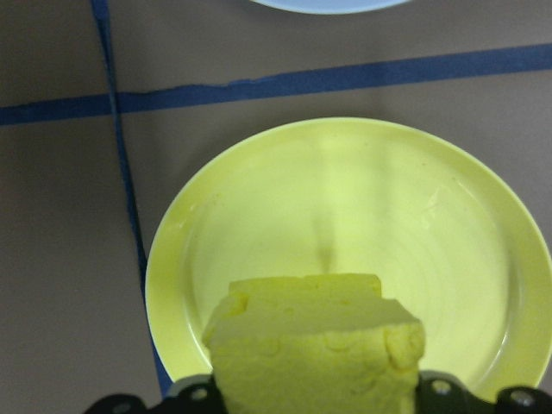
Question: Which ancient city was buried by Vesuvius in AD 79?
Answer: Pompeii was buried by the eruption of Vesuvius in AD 79.

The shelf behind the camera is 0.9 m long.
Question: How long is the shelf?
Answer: 0.9 m

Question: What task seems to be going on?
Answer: A gripper seems to be moving a yellow foam-like block over a yellow plate.

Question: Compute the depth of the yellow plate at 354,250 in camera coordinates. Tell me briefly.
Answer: Close to 0.199m.

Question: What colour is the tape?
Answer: Blue

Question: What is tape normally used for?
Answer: Sticking or marking things

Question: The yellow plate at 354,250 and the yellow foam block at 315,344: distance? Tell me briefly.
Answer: My estimate is 0.094m.

